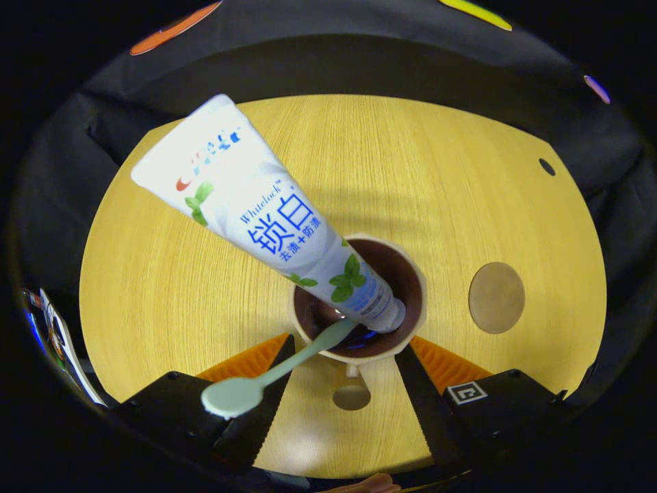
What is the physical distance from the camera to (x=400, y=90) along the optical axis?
0.310 meters

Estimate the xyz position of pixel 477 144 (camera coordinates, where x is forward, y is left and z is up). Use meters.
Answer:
(0.300, -0.274, 0.223)

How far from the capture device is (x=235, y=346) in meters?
0.203

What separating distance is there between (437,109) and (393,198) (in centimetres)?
29.3

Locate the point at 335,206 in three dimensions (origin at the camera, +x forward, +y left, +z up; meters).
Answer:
(0.262, -0.007, 0.055)

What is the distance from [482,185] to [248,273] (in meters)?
0.363

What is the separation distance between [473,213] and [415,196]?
0.091 m

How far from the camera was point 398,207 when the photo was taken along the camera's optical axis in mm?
258

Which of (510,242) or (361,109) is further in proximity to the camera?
(361,109)

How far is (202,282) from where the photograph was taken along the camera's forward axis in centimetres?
23.6

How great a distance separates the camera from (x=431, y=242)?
23.9cm

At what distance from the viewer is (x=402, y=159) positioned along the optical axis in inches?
11.32

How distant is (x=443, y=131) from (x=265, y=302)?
424 mm

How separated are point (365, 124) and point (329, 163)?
0.122m

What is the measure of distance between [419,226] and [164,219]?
0.370 m

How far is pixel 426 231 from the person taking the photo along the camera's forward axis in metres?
0.244

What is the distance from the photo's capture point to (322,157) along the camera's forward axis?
0.961 ft

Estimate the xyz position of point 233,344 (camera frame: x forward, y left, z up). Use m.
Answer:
(0.205, 0.108, -0.121)

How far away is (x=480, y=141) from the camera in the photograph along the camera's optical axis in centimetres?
30.3

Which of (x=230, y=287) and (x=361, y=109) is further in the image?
(x=361, y=109)
